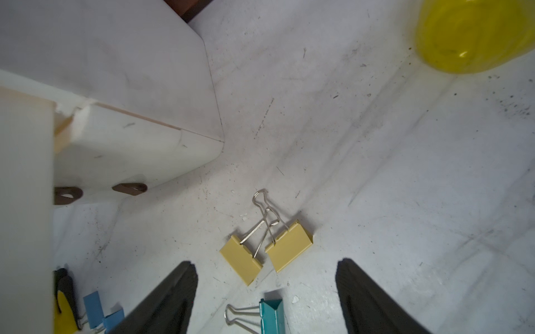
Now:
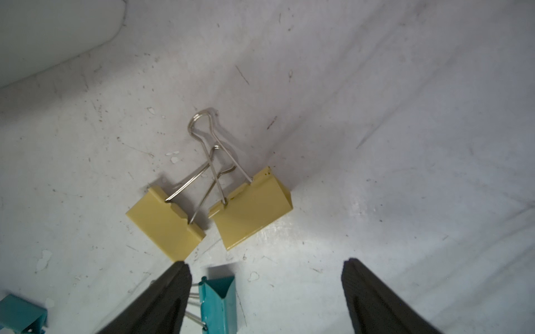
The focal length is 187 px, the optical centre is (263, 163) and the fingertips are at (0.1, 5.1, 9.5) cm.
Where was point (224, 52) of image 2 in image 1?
[270, 160]
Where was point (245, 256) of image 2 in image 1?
[288, 283]
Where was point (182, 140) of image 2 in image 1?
[249, 207]
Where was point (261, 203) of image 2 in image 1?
[294, 241]
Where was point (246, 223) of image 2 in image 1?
[286, 254]
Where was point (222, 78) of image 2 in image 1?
[269, 173]
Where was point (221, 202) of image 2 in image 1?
[272, 242]
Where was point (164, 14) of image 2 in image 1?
[241, 146]
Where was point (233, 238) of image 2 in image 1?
[280, 264]
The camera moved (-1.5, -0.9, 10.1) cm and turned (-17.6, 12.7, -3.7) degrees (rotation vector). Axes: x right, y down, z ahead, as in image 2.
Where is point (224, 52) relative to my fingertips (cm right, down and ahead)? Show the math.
Match in image 1: (270, 160)
Lens distortion: small, but non-square pixels can throw off triangulation
Depth by eye: about 11.8 cm
Right of the camera: about -2.5 cm
Down from the camera: about -6.5 cm
From the fingertips = (right, down, depth) - fingertips = (-2.5, -6.5, 11.8) - (0.1, 5.1, 9.5) = (-2.6, -11.6, 2.3) cm
Between the fingers? no
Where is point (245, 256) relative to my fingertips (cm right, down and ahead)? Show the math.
Match in image 1: (288, 283)
Lens distortion: small, but non-square pixels can throw off triangulation
Depth by eye: about 14.2 cm
Right of the camera: about -1.4 cm
Down from the camera: about 6.6 cm
From the fingertips = (right, down, depth) - fingertips = (-1.4, 6.6, 14.2) - (0.1, 5.1, 9.5) = (-1.5, 1.5, 4.7) cm
Between the fingers? no
